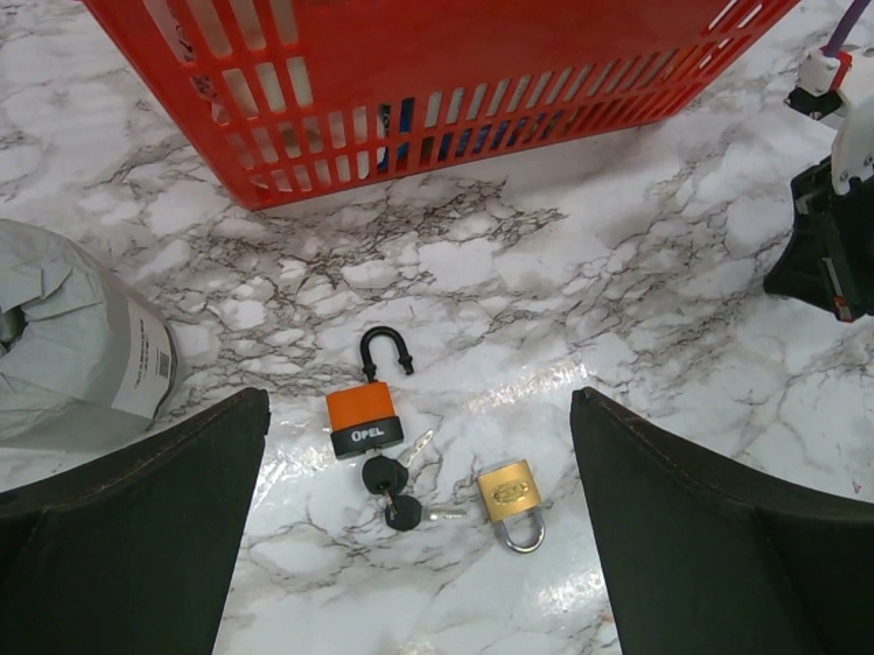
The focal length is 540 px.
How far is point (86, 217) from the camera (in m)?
0.38
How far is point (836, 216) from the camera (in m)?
0.31
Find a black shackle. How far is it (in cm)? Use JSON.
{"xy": [380, 330], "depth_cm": 38.2}
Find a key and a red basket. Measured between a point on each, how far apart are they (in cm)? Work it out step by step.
Key: pixel (407, 515), depth ≈ 34.8 cm
Red basket: pixel (322, 96), depth ≈ 28.8 cm
Offset in the image plane ≈ 25.1 cm
Depth offset = 34.8 − 28.8 = 6.0 cm
Straight-line distance = √(offset in the image plane² + depth offset²) = √(25.1² + 6.0²) = 25.8 cm
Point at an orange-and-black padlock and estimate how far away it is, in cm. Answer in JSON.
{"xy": [365, 423], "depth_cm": 34.3}
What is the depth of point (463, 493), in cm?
36.2
